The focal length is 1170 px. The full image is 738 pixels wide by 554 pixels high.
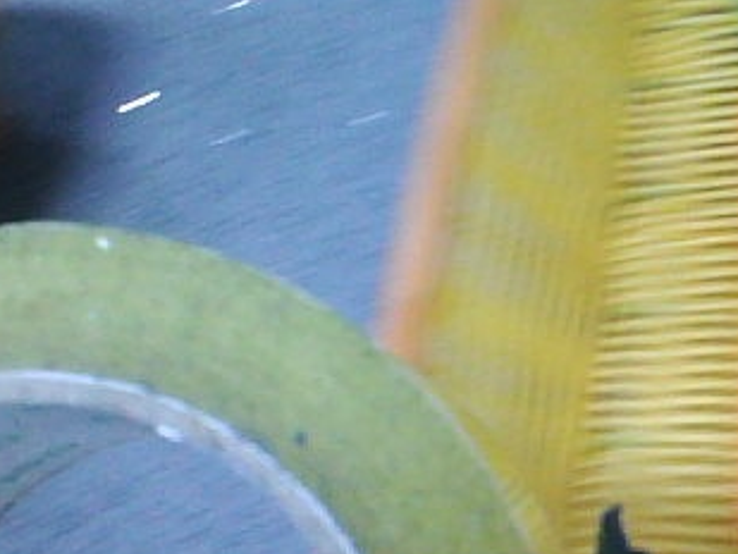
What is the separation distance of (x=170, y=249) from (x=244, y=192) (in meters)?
0.326

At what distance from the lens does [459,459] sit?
102 millimetres

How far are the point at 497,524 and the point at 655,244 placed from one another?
0.269m

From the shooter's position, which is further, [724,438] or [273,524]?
[273,524]

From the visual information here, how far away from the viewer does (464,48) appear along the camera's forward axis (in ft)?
1.103

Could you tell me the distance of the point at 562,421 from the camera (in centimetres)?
33.0

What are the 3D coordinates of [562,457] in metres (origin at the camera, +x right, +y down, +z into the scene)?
(0.054, 0.051, 0.327)

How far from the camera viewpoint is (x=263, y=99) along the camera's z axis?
44.7cm

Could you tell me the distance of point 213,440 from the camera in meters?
0.097

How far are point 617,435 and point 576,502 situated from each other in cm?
2.3

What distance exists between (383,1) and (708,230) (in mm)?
169

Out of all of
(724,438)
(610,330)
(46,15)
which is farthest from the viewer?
(46,15)

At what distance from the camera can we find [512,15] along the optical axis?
343 millimetres

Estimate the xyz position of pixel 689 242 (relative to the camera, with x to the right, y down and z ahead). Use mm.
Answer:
(98, -11, 354)

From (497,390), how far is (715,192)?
100 millimetres

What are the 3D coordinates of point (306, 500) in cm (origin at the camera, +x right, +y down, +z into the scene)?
(-0.5, 1.8, 9.7)

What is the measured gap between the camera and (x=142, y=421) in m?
0.098

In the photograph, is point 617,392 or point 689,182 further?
point 689,182

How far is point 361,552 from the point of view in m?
0.097

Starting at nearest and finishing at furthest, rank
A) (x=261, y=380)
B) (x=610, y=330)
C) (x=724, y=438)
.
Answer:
1. (x=261, y=380)
2. (x=724, y=438)
3. (x=610, y=330)

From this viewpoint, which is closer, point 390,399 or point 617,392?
point 390,399

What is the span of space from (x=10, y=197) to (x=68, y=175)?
0.023m

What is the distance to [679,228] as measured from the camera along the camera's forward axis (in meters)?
0.357
